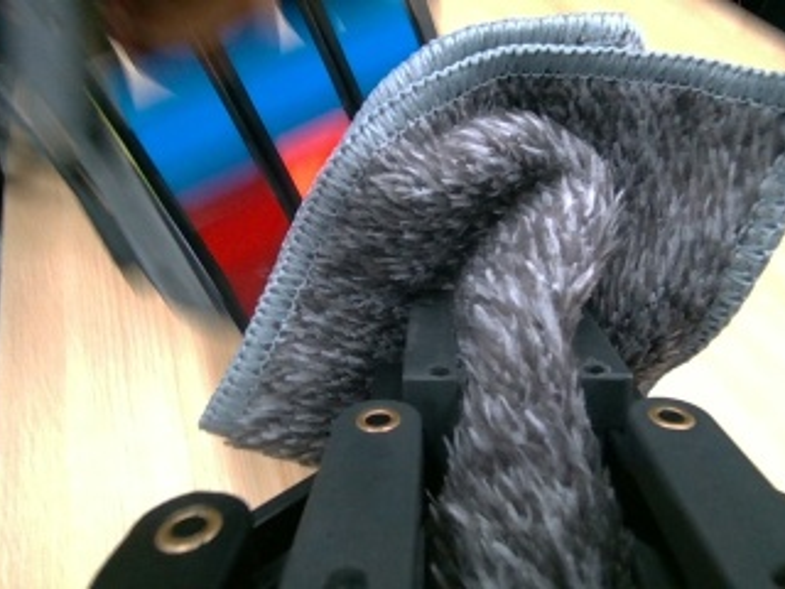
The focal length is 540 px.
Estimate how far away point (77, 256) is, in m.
0.23
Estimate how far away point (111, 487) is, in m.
0.17
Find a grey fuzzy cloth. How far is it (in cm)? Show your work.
Location: (565, 173)
Edge pixels: (316, 188), (690, 356)
Apparent span = sqrt((690 - 316)^2 + (356 - 188)^2) = 410 px
Physical span: about 6.8 cm
Distance from the camera = focal length * physical span / apparent span = 540 * 6.8 / 410 = 9.0 cm
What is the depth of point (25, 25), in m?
0.09
